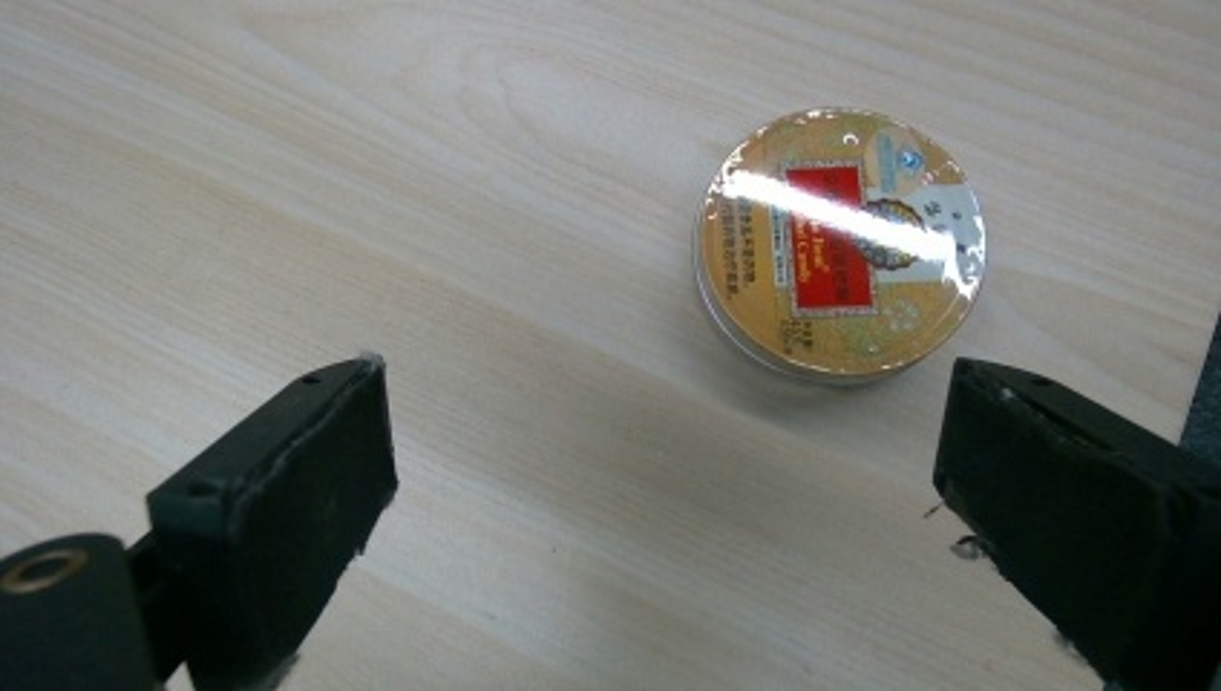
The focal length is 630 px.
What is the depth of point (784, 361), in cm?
14.9
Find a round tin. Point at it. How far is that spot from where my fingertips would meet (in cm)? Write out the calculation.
Where the fingertips would meet: at (658, 393), depth ~ 11.2 cm
Round tin: at (842, 223), depth ~ 15.3 cm
Forward = object depth - fingertip depth = 15.3 - 11.2 = 4.1 cm
Right of the fingertips ~ 4.9 cm
Down from the fingertips ~ -3.9 cm
Total distance = sqrt(forward**2 + right**2 + down**2) = sqrt(4.1**2 + 4.9**2 + (-3.9)**2) = 7.5 cm
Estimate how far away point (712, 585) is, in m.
0.165
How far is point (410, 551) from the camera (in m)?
0.171
